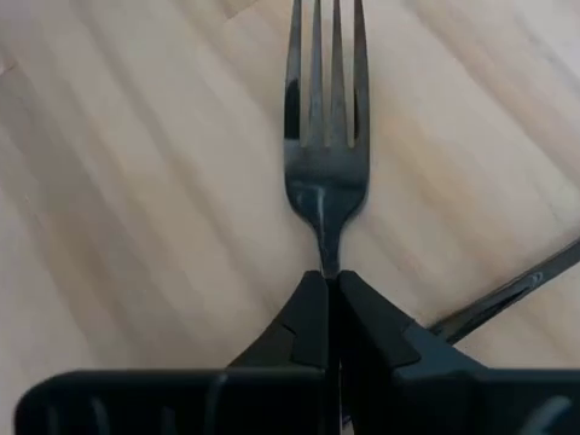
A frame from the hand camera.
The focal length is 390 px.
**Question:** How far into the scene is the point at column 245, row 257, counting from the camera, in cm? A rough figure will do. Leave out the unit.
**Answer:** 12

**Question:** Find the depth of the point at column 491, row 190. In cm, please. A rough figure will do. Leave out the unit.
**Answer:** 11

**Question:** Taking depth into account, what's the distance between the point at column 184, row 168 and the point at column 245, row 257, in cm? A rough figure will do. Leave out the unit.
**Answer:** 3

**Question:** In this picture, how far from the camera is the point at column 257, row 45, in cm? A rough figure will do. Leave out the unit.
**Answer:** 13

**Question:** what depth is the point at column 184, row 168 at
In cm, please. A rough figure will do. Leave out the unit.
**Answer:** 12

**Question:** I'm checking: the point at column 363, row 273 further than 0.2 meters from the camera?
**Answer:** No.

